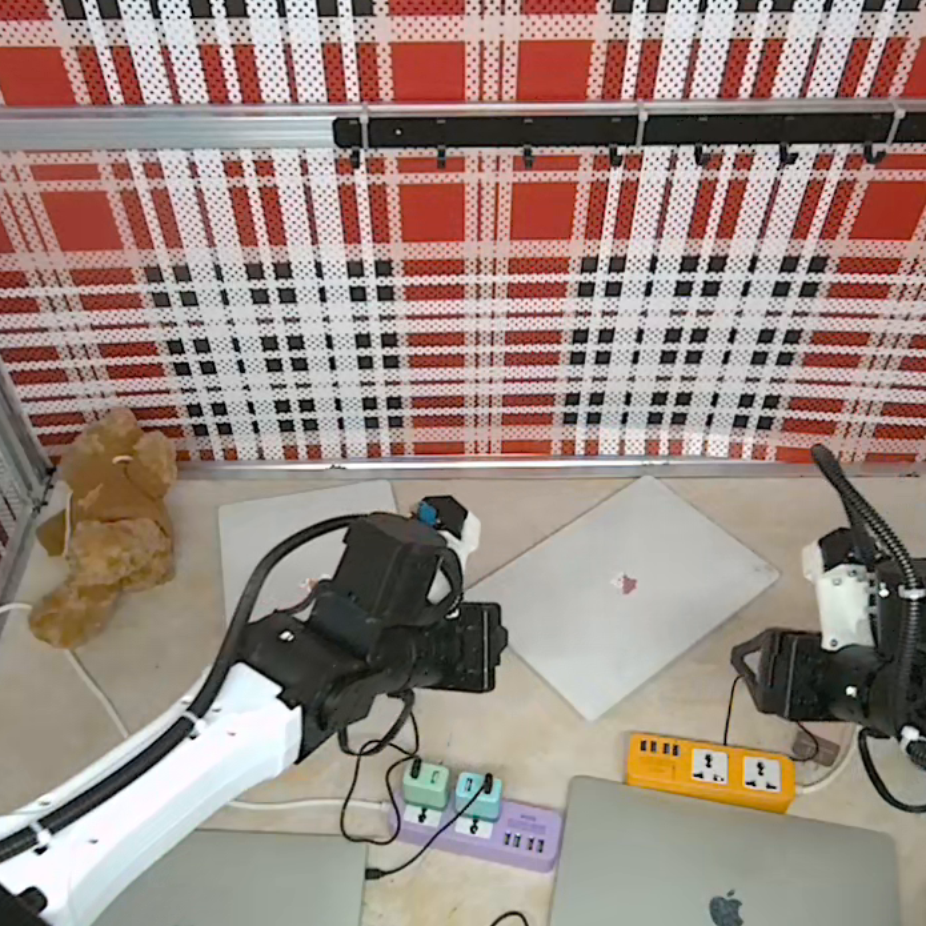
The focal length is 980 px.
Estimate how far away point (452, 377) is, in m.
1.20
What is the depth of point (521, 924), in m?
0.86
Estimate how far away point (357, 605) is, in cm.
62.4
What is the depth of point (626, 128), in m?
0.90
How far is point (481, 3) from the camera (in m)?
0.84
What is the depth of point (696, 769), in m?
0.94
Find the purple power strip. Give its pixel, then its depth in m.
(525, 834), 0.893 m
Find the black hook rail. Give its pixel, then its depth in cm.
(617, 132), 90.6 cm
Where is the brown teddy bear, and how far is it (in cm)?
(113, 530), 97.1 cm
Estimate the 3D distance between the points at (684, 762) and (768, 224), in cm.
56.6
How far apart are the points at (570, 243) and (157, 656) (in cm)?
63.4
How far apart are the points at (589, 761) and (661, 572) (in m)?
0.26
